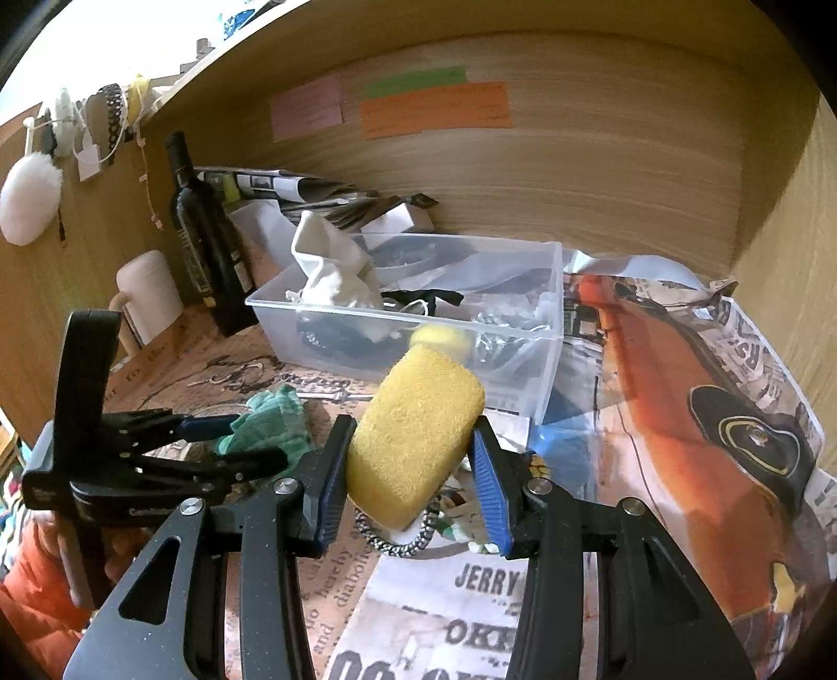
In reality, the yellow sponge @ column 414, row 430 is 3.5 centimetres wide.
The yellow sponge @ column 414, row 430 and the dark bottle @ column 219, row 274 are 37.0 centimetres apart.
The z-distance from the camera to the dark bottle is 35.2 centimetres.
